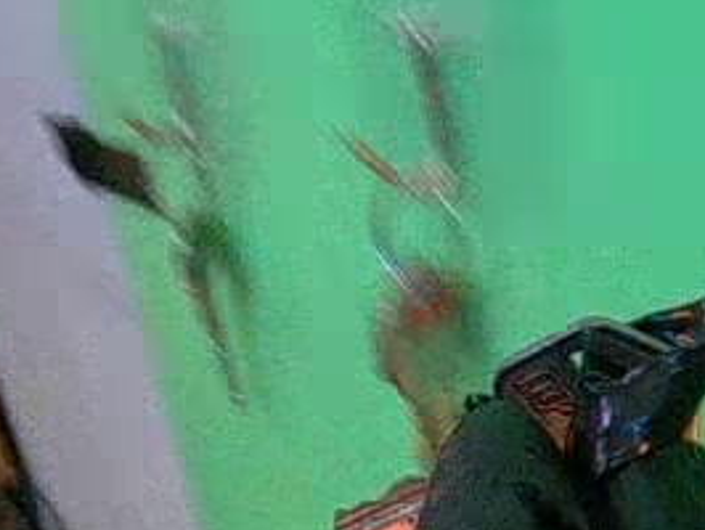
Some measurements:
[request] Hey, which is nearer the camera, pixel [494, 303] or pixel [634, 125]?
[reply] pixel [634, 125]
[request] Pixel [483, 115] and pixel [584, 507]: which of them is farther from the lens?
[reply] pixel [483, 115]
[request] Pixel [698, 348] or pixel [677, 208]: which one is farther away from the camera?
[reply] pixel [677, 208]
